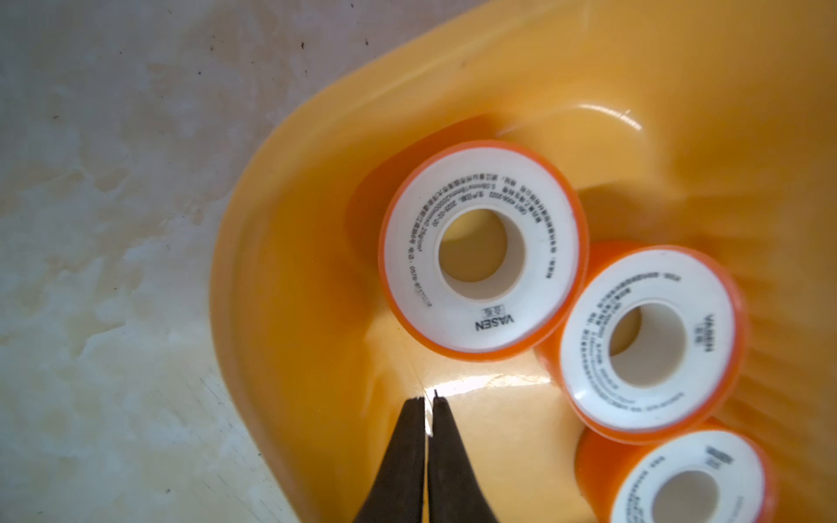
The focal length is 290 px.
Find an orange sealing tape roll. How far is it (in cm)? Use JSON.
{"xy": [486, 318], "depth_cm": 10.5}
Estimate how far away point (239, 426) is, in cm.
13.4
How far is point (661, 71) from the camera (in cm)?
9.7
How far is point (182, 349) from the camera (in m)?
0.13
